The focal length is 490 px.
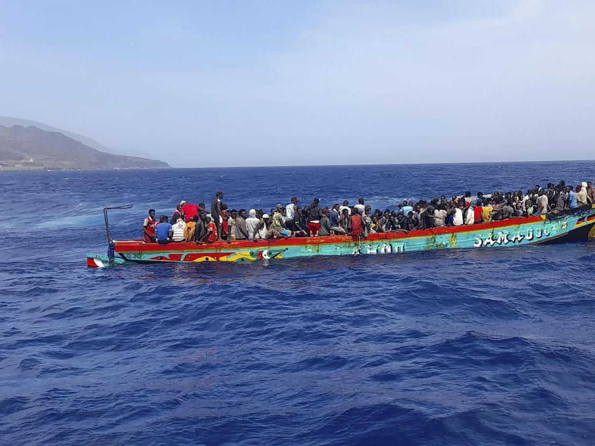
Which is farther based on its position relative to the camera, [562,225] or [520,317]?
[562,225]

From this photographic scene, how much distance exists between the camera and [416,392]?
331 inches

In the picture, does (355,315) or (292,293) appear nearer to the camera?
(355,315)

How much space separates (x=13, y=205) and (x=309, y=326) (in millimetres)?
49346

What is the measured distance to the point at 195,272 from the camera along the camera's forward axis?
1768 centimetres

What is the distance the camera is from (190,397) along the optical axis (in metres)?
8.50

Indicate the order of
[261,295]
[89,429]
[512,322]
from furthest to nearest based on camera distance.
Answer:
[261,295], [512,322], [89,429]

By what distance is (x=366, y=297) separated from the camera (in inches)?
563

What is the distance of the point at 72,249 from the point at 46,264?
4.12 m

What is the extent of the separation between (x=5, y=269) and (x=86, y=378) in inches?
526

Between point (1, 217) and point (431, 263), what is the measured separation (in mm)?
36600

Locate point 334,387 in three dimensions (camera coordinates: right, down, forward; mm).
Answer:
(664, 2921, 8657)

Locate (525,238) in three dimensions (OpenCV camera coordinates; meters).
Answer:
(9.18, 0.61, 19.73)

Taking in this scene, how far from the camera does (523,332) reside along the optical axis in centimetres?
1098

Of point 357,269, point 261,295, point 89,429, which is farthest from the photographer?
point 357,269

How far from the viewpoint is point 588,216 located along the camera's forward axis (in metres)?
20.1

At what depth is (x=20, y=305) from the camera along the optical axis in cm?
1506

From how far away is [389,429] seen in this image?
7.29 m

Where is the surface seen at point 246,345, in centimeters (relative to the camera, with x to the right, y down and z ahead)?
(-115, 275, 1097)

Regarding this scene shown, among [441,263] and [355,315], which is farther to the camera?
[441,263]

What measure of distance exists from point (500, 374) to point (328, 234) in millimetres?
10356

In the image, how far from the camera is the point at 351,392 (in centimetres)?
846

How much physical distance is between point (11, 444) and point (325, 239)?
41.5ft
